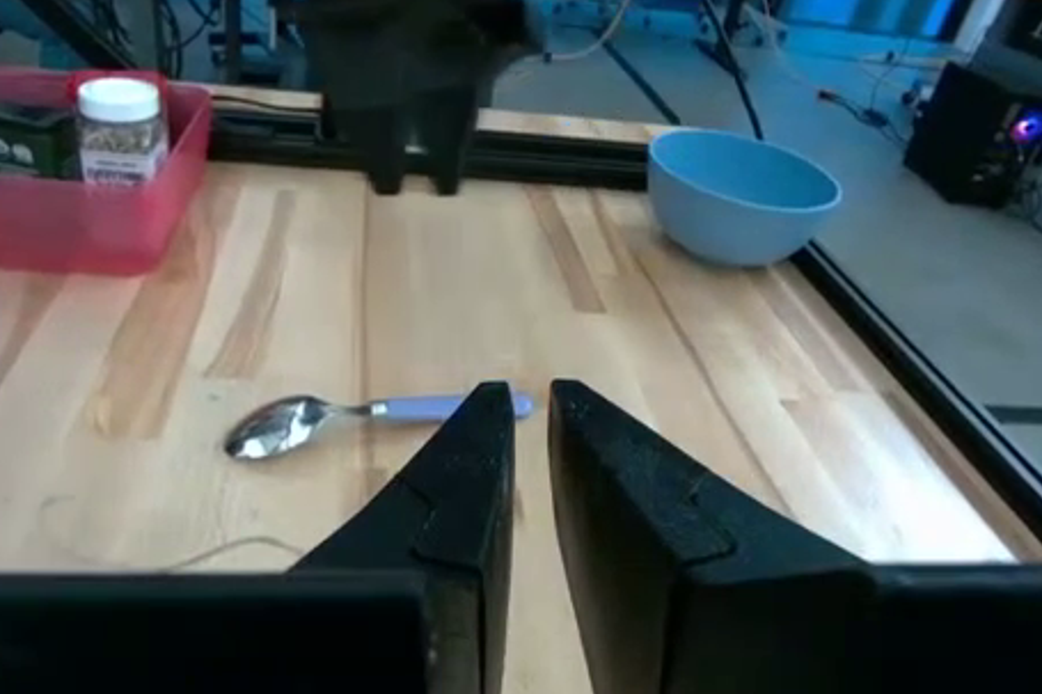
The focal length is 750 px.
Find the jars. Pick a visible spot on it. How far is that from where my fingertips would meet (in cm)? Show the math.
Where the fingertips would meet: pixel (545, 426), depth: about 10.9 cm
Jars: pixel (120, 129), depth: about 44.7 cm
Forward = object depth - fingertip depth = 44.7 - 10.9 = 33.8 cm
Right of the fingertips: about -22.2 cm
Down from the fingertips: about -12.0 cm
Straight-line distance = sqrt(forward^2 + right^2 + down^2) = sqrt(33.8^2 + (-22.2)^2 + (-12.0)^2) = 42.2 cm
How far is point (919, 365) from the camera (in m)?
0.478
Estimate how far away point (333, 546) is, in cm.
6.3
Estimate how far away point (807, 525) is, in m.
0.374
